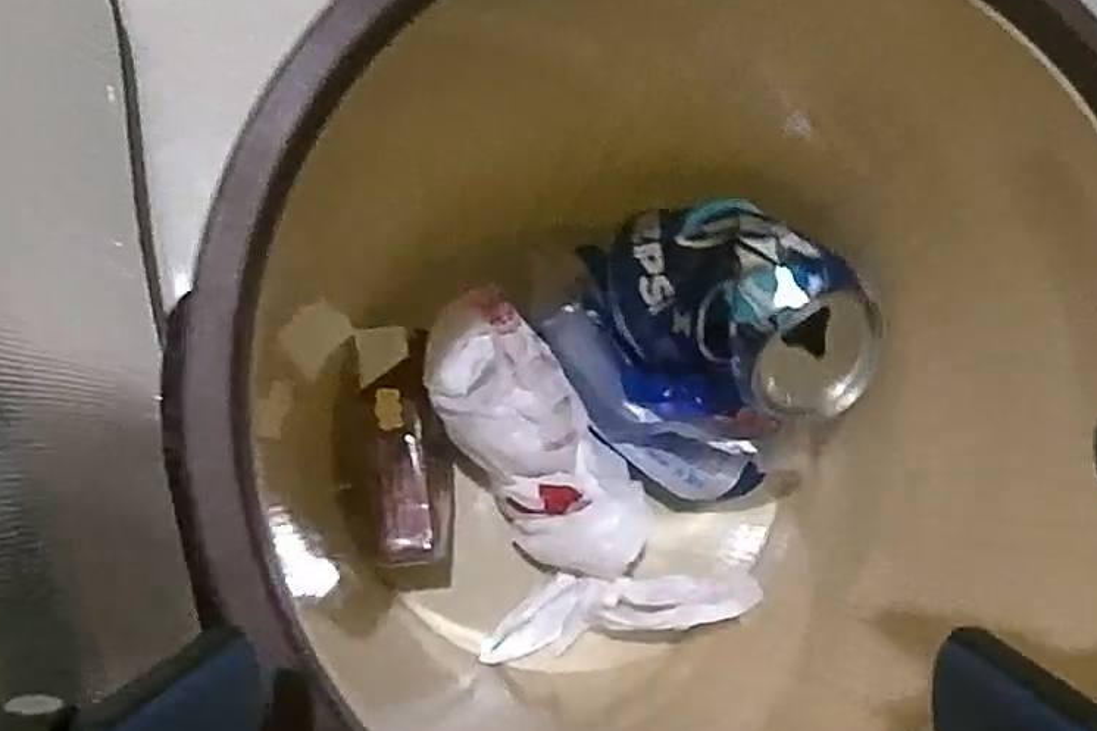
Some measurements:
- width across the crushed blue Pepsi can at [741, 314]: 0.105 m.
- Euclidean distance the round brown trash bin at [635, 28] to the crushed blue Pepsi can at [741, 314]: 0.130 m.
- more distant: the crushed blue Pepsi can at [741, 314] or the round brown trash bin: The crushed blue Pepsi can.
